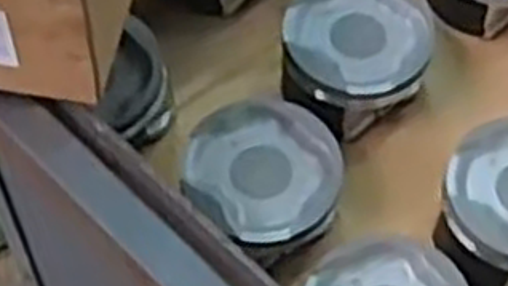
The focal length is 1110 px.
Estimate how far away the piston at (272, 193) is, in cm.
65.2
